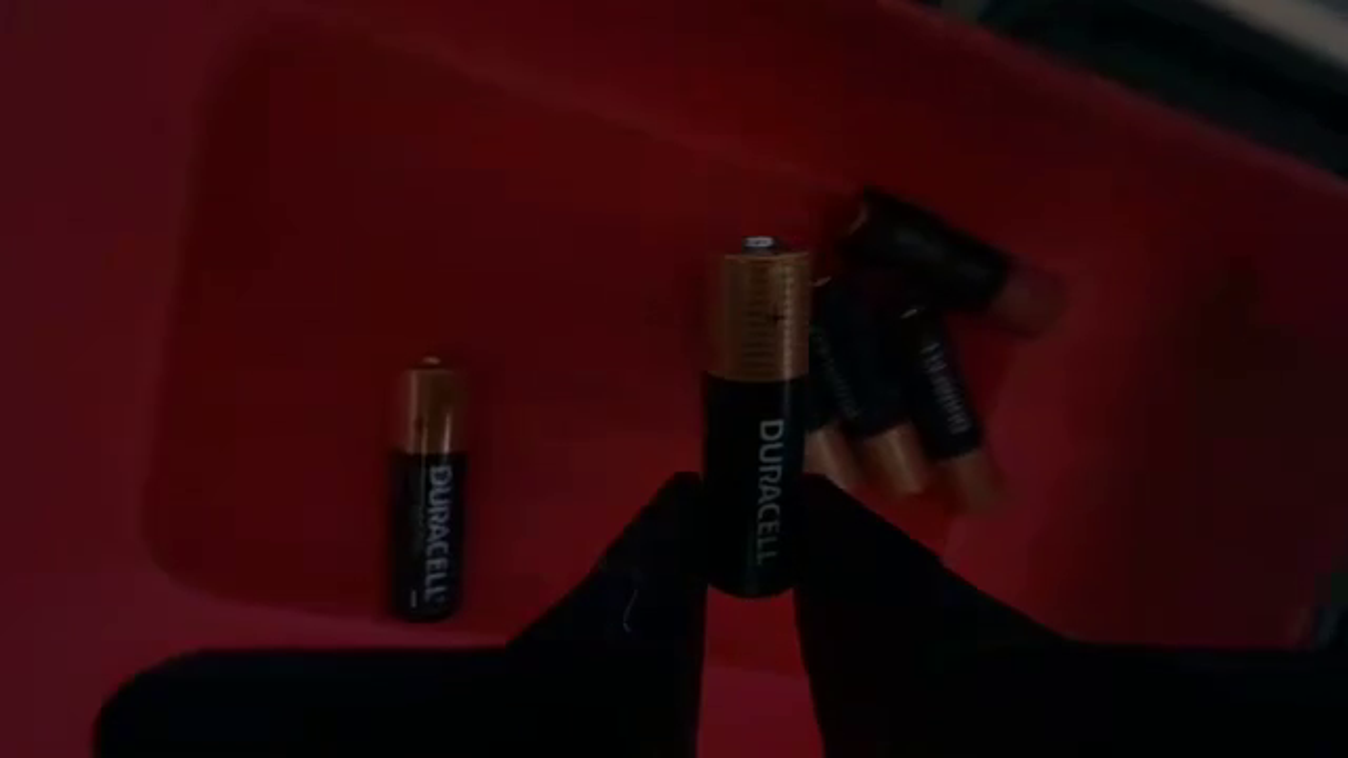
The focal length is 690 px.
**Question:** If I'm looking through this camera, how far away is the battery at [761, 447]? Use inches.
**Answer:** 3.7 inches

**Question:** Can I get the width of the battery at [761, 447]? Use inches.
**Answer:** 0.5 inches

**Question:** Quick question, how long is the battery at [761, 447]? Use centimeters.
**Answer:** 4.9 centimeters

